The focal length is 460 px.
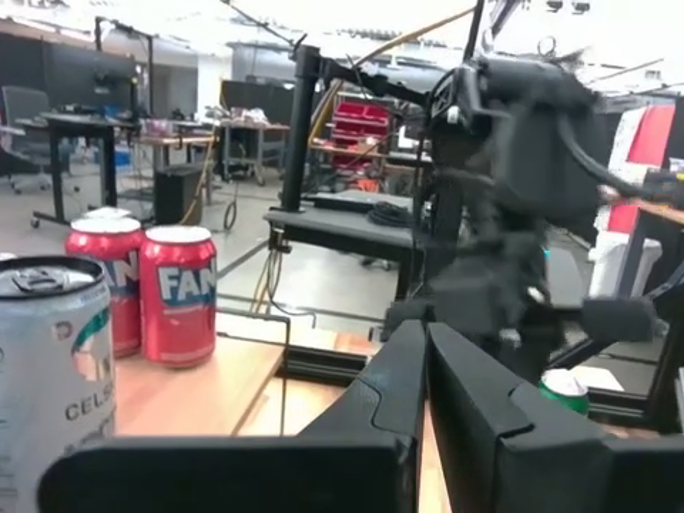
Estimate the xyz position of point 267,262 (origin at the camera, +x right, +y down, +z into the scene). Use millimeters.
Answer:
(-200, 18, 1289)

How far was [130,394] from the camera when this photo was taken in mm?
393

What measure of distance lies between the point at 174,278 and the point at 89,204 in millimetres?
4360

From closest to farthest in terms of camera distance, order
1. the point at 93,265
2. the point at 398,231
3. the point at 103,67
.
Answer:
1. the point at 93,265
2. the point at 398,231
3. the point at 103,67

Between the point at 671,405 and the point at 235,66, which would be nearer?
the point at 671,405

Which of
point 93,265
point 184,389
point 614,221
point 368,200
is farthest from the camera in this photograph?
point 614,221

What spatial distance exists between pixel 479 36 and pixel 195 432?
2.743 feet

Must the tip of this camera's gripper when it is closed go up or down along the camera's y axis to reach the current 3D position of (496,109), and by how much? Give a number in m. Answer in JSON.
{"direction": "up", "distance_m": 0.124}

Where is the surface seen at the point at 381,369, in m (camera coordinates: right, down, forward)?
(0.007, 0.019, 0.077)

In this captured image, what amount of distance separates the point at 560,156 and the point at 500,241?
7.5 cm

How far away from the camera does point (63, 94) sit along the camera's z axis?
387.8 cm

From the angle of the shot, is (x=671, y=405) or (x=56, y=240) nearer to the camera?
(x=671, y=405)

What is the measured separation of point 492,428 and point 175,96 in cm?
565.0

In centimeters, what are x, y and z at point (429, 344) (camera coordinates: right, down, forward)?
(1.8, 1.7, 9.1)

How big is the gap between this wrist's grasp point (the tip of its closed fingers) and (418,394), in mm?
40

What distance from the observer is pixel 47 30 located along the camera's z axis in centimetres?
468.8

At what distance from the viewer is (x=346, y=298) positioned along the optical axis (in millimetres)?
3113

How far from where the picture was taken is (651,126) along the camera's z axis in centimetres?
332.0

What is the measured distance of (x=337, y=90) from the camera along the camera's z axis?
116.8 centimetres

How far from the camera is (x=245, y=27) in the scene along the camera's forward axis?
16.730ft

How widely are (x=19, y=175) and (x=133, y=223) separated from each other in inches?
205.41

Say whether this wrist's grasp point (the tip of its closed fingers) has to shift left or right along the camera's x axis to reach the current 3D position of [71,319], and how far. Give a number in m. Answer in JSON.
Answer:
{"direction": "left", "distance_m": 0.132}

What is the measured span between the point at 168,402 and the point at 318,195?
3.153 ft

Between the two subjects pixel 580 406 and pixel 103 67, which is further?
pixel 103 67

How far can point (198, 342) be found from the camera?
435mm

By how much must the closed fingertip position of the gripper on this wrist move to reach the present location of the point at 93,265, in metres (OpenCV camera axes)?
(-0.138, -0.016, 0.123)

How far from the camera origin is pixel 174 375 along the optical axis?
1.395 feet
